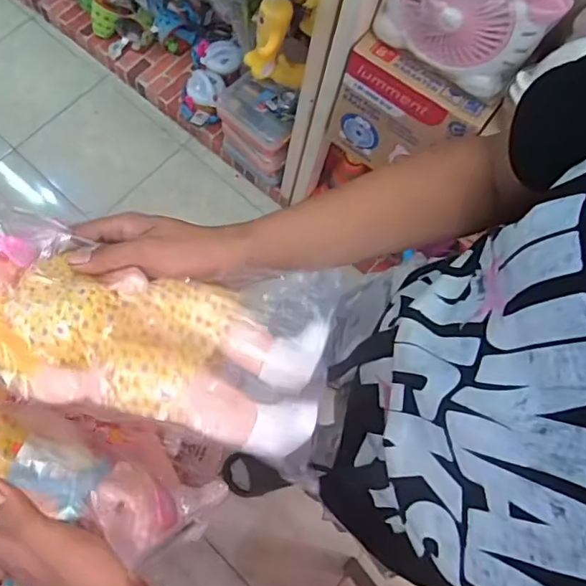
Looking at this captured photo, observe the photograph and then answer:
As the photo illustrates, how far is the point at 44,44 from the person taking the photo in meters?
1.73

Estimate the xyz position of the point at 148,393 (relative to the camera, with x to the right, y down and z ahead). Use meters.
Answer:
(-0.096, 0.065, 0.348)

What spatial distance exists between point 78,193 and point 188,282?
4.663 feet

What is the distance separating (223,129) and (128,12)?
54.2 cm

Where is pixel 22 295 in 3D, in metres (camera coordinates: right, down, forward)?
(-0.197, 0.002, 0.371)

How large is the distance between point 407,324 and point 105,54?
1.65 m

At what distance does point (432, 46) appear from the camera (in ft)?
2.94

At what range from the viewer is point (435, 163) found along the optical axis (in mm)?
465

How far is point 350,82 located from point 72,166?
3.356 feet

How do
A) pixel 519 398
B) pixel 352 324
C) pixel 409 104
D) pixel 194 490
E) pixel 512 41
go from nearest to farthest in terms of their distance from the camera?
1. pixel 519 398
2. pixel 194 490
3. pixel 352 324
4. pixel 512 41
5. pixel 409 104

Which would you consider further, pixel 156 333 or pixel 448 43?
pixel 448 43

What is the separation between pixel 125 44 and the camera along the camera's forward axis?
1630 mm

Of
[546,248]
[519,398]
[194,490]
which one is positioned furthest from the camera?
[194,490]

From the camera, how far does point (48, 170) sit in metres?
1.60

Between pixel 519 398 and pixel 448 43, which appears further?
pixel 448 43

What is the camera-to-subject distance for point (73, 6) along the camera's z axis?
66.16 inches

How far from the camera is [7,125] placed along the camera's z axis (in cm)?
168.4

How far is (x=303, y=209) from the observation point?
1.436 feet

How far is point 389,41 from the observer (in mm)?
952

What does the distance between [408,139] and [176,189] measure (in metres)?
0.83

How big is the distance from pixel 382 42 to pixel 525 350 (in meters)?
0.79

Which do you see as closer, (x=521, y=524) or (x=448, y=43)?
(x=521, y=524)

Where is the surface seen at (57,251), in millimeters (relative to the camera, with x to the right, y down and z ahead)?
(-189, -34, 409)
